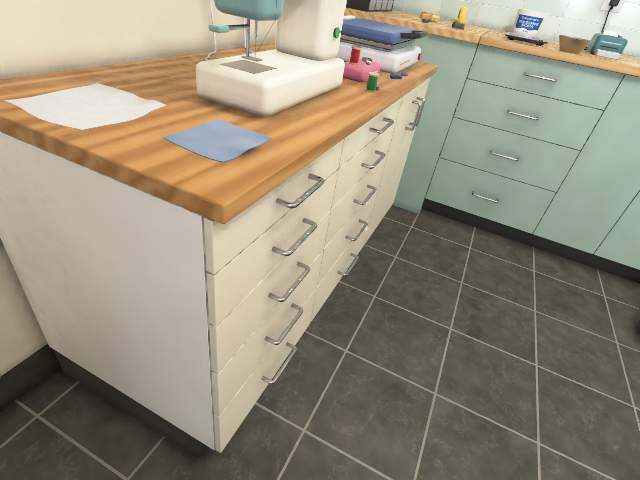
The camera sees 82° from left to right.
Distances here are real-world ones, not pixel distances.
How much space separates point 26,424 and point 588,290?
2117mm

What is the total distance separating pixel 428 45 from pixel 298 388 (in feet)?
4.943

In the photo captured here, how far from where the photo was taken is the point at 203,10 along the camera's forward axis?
1.065m

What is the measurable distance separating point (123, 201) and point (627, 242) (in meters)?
2.027

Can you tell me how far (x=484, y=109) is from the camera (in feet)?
5.462

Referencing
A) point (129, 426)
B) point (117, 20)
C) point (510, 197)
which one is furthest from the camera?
point (510, 197)

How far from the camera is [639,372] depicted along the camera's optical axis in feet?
4.383

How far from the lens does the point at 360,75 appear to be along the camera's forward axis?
3.436 ft

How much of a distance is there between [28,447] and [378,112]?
116.6cm

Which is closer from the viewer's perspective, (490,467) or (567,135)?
(490,467)

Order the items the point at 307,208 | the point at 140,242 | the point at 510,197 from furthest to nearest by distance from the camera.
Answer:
the point at 510,197 > the point at 307,208 > the point at 140,242

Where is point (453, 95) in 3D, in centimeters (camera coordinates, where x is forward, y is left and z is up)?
(168.8, -60.8, 65.9)

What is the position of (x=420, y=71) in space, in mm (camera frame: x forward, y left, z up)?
(1344, -365, 611)

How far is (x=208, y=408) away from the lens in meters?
0.739

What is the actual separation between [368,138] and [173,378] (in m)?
0.745

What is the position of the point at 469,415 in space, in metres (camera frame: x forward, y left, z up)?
(1.104, -0.446, -0.523)

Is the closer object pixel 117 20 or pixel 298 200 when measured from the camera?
pixel 298 200

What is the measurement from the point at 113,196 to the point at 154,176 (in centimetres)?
10.2

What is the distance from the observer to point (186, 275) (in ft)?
1.794

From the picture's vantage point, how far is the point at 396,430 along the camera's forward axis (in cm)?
103.6

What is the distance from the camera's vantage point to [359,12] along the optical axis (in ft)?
5.500

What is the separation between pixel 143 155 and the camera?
1.695 ft

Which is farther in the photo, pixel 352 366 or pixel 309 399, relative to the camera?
pixel 352 366
